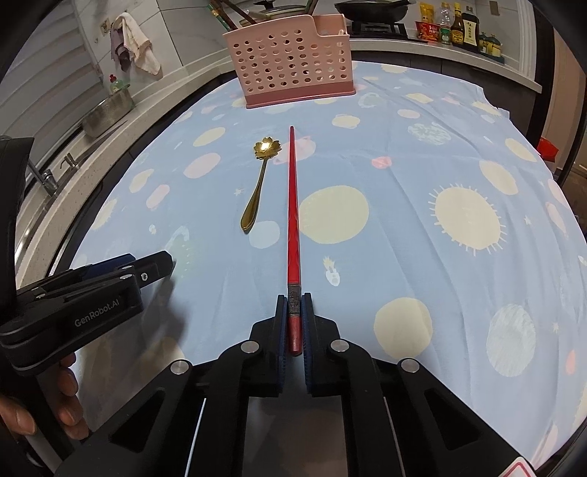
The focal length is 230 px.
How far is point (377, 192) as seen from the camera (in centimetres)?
16.1

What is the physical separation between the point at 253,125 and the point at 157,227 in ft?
0.604

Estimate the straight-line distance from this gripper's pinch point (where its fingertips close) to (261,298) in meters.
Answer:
0.022

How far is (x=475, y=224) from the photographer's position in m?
0.128

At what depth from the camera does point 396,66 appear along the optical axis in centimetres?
35.7

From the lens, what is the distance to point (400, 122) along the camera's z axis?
21.8 cm

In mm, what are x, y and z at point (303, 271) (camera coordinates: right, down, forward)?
(5, 15, 138)

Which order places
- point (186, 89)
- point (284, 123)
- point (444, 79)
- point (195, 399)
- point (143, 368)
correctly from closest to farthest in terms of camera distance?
point (195, 399), point (143, 368), point (284, 123), point (444, 79), point (186, 89)

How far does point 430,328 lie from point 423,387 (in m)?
0.058

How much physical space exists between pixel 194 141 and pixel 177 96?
1.133ft

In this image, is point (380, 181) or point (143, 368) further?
point (380, 181)

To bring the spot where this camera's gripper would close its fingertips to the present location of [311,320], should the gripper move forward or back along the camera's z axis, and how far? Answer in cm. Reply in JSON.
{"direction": "back", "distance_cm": 3.2}

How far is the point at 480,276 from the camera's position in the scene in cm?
10.7

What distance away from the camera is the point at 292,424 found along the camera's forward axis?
88 millimetres

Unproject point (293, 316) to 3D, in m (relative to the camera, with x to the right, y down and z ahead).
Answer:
(-0.001, 0.037, 0.119)

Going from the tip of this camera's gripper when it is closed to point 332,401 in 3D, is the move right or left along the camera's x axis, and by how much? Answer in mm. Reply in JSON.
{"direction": "right", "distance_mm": 17}

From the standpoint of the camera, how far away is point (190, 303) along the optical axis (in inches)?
5.50

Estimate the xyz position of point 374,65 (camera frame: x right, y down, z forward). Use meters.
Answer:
(0.181, -0.411, 0.368)

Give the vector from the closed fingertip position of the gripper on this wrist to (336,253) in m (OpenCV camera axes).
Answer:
(0.025, -0.032, 0.011)

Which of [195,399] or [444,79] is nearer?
[195,399]

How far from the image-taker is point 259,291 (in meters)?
0.136

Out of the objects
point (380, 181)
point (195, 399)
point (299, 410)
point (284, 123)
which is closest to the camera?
point (195, 399)

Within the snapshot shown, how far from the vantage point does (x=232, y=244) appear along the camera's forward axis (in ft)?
0.526

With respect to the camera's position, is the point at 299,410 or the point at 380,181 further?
the point at 380,181

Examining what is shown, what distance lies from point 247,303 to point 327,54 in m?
0.345

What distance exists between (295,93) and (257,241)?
0.910ft

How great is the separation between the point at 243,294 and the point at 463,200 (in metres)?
0.179
